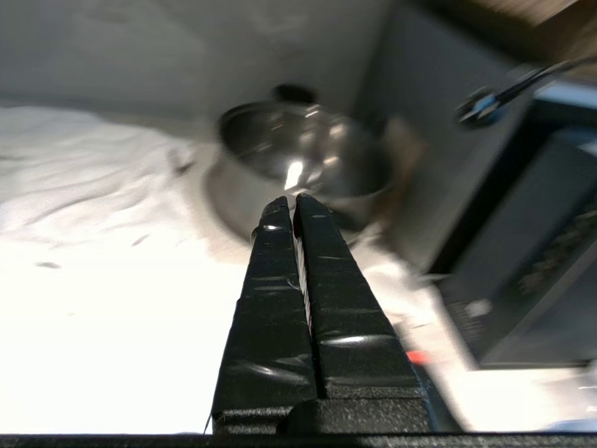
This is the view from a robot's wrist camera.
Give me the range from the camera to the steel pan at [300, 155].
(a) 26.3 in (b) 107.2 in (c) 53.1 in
(a) 26.3 in
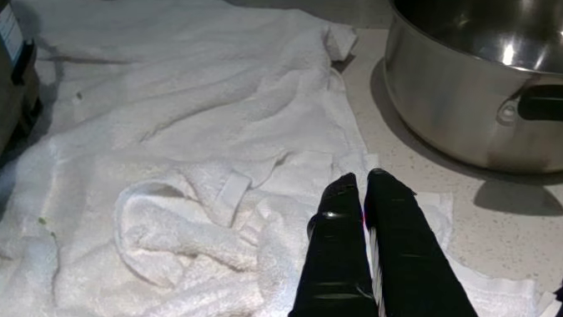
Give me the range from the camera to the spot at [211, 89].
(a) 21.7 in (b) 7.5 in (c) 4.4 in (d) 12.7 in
(a) 21.7 in
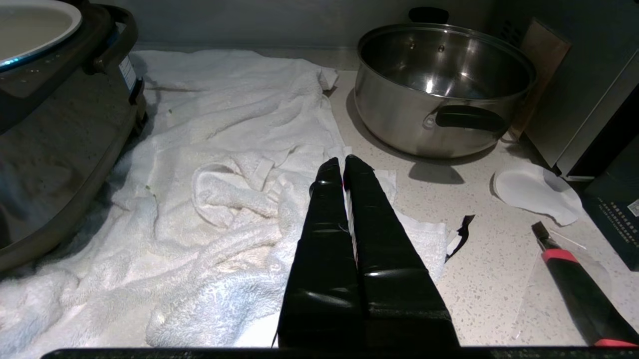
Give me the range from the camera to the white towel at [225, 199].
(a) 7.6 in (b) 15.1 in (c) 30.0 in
(b) 15.1 in
